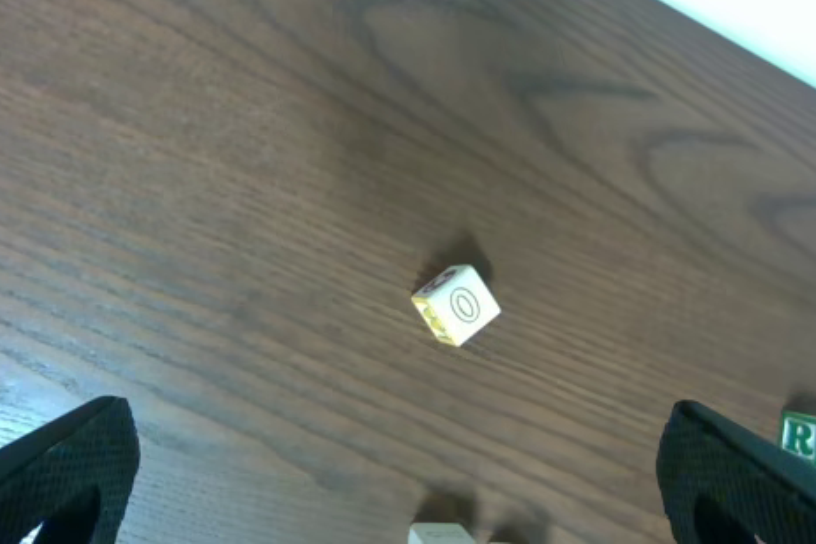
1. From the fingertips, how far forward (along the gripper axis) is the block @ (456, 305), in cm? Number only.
17.4
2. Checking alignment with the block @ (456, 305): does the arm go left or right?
right
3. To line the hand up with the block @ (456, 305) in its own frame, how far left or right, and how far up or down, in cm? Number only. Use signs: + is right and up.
3.3, -9.2
